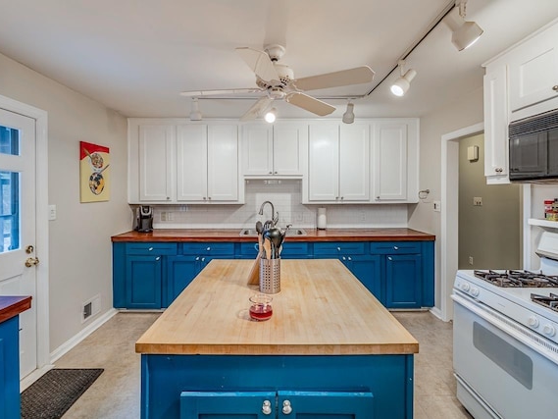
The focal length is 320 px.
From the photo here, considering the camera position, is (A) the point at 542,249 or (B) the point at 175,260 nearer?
(A) the point at 542,249

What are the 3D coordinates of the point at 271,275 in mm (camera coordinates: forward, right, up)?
(1671, -43, -348)

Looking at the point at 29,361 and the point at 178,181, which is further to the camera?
the point at 178,181

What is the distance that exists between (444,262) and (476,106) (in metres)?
1.61

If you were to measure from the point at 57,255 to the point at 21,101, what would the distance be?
1245mm

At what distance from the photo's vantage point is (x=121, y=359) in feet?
8.65

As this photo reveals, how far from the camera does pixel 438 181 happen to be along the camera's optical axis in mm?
3545

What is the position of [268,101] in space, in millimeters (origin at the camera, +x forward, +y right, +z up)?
(2128, -74, 727)

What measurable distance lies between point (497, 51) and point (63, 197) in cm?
351

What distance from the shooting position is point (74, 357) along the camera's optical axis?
2.64 m

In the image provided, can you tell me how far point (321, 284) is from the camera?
6.12 feet

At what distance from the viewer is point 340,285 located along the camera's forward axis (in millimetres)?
1842

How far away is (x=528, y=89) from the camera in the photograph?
191cm

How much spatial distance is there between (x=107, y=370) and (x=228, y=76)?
2.54 m

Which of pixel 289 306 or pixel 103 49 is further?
pixel 103 49

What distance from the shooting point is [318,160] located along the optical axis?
13.0 ft

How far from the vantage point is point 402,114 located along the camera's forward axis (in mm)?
3795

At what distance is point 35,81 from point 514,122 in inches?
134

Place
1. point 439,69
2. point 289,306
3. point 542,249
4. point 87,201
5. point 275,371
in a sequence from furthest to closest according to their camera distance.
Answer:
point 87,201
point 439,69
point 542,249
point 289,306
point 275,371

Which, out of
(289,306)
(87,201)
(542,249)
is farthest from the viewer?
(87,201)

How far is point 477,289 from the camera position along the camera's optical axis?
1897 millimetres

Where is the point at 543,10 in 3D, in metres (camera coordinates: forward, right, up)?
(1.68, 1.37, 1.03)

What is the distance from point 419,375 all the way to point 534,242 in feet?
4.17
